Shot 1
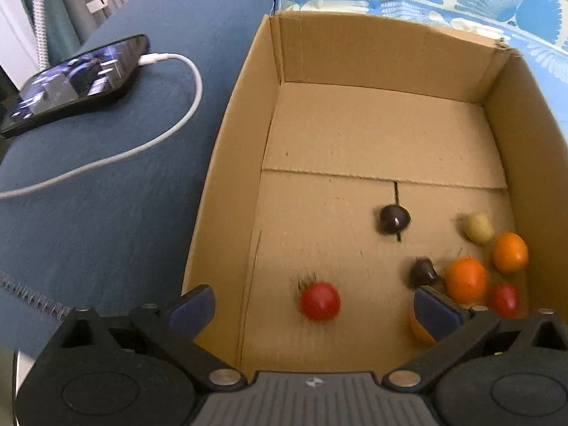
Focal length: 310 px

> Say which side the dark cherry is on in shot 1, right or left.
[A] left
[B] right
B
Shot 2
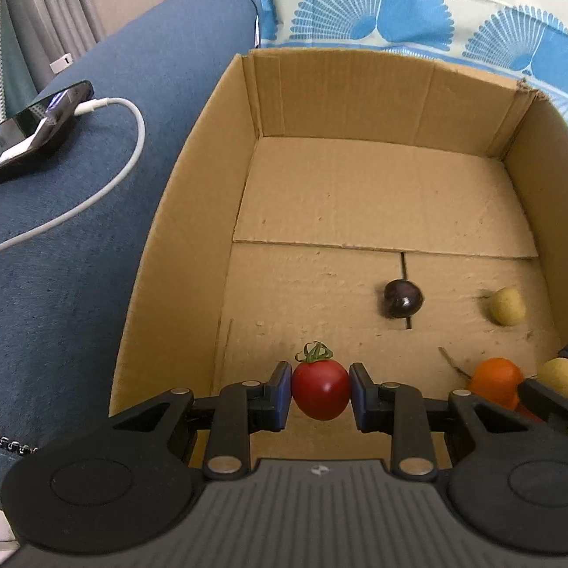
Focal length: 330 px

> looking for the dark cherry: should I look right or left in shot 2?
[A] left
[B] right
B
